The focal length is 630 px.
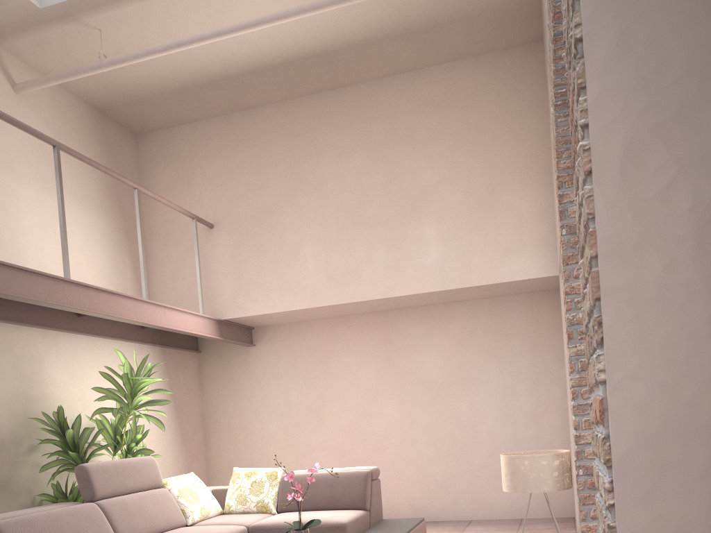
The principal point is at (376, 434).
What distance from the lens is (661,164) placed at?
110 cm

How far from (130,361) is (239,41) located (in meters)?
2.96

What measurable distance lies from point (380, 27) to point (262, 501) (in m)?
3.98

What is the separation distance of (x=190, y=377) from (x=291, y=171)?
2482mm

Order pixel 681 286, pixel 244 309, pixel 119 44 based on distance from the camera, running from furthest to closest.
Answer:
pixel 244 309 > pixel 119 44 > pixel 681 286

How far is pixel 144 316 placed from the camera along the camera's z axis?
521 cm

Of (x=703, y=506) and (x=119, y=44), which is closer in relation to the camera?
(x=703, y=506)

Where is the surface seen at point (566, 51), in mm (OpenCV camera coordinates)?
(435, -876, 1440)

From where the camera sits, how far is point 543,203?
18.0 ft

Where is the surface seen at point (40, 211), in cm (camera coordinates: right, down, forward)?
(-281, -187, 526)

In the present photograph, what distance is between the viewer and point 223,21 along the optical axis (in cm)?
487

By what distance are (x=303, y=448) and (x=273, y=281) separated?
1.83 m

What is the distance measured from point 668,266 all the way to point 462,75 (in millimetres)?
5406

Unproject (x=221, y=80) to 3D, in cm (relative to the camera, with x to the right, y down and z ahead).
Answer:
(-140, -320, 567)

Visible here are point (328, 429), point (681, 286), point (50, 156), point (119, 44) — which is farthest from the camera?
point (328, 429)

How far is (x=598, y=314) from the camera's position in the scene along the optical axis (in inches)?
45.6

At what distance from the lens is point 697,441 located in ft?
3.60

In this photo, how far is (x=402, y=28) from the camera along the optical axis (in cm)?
513

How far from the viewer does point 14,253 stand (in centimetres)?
498

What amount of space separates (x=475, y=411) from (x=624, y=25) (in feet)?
17.6

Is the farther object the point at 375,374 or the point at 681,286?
the point at 375,374

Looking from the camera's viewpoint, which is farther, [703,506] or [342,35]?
[342,35]

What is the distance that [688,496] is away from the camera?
1106mm
